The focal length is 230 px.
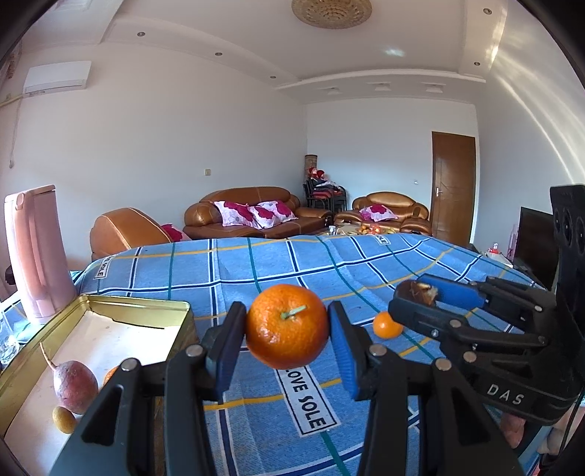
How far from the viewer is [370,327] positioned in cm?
27.7

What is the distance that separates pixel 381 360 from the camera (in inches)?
2.71

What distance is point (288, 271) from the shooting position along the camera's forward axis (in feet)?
1.352

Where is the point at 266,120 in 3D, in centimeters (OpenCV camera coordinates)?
(-43.5, -202.8, 352.1)

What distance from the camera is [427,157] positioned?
346.8cm

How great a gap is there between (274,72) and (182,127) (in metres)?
1.864

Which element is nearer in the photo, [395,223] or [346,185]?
[395,223]

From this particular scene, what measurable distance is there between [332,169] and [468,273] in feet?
14.392

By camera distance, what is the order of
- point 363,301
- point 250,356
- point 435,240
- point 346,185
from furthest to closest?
point 346,185 → point 435,240 → point 363,301 → point 250,356

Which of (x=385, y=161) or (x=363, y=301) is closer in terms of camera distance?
(x=363, y=301)

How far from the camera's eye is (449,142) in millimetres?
3184

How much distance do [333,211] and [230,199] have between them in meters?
1.960

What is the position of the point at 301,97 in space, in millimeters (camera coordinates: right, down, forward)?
(212, -2908, 4031)

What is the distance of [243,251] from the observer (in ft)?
1.401

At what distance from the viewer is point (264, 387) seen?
18.1 cm

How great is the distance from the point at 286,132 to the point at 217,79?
1776mm

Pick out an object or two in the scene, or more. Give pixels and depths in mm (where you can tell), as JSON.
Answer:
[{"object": "little yellow-green round fruit", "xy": [64, 420]}, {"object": "white cloth label", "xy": [306, 399], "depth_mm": 169}, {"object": "blue checked tablecloth", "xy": [256, 271], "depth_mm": 402}, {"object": "short green stem", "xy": [295, 312], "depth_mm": 101}, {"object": "shallow gold metal tin", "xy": [108, 308], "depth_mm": 229}, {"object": "radish", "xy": [75, 386]}]

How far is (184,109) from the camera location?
7.465 ft
